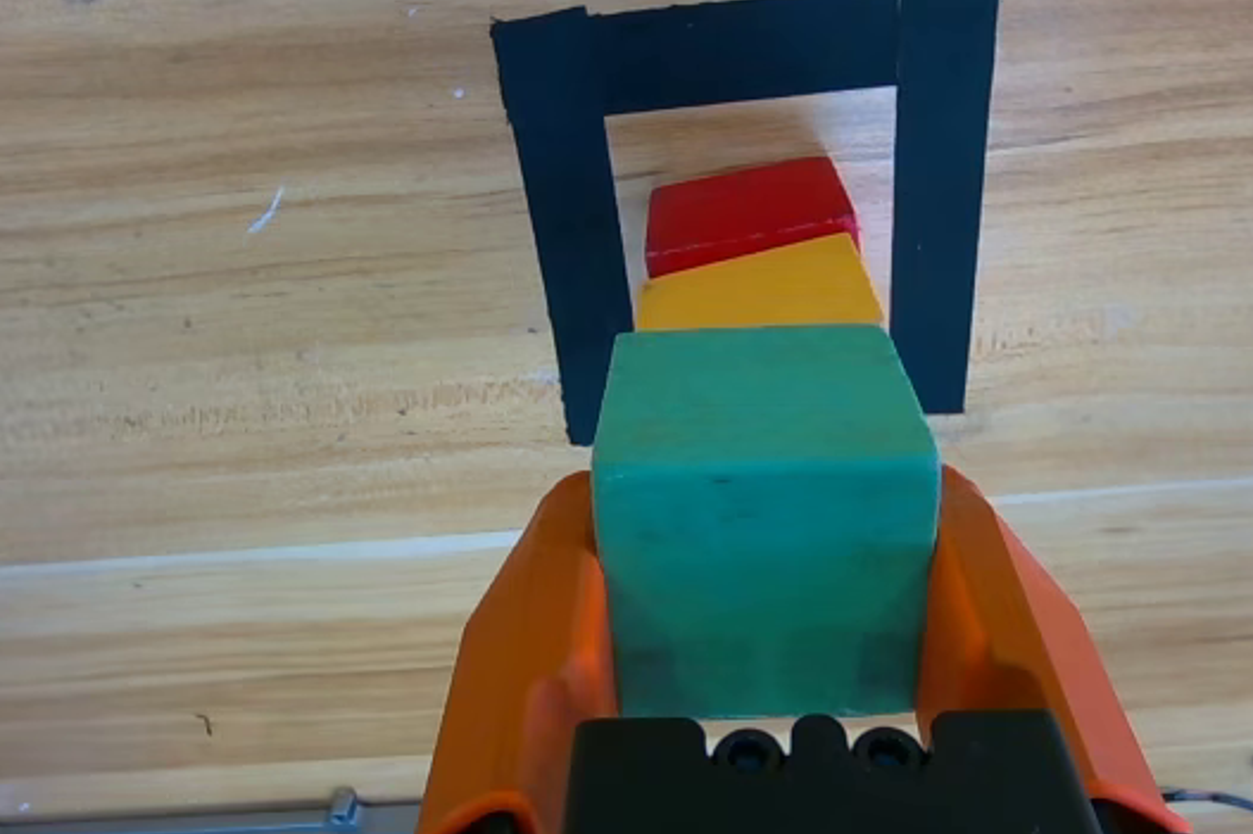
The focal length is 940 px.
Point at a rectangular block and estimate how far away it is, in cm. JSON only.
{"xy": [764, 455], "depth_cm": 10.7}
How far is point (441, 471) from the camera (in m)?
0.25
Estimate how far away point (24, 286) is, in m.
0.22
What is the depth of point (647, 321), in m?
0.16
